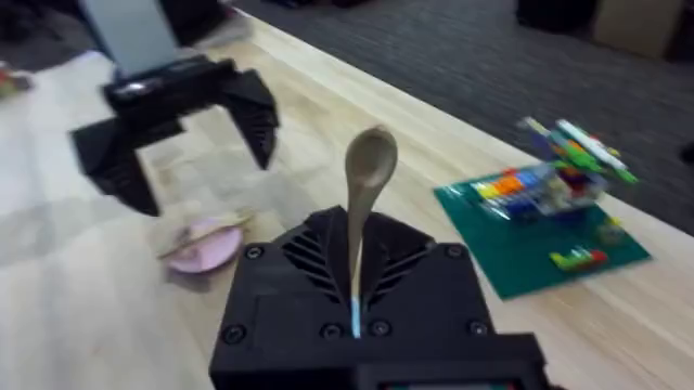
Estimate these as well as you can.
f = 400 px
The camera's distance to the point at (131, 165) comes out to 0.35 meters.
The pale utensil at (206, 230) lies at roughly 0.46 meters from the camera.
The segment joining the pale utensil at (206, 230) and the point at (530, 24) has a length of 3.35 meters.
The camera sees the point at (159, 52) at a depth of 0.37 meters.
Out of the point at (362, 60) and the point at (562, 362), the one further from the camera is the point at (362, 60).
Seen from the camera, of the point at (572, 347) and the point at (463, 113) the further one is the point at (463, 113).
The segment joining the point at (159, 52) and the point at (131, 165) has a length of 0.11 meters.
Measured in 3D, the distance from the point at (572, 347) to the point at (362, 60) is 2.84 meters.
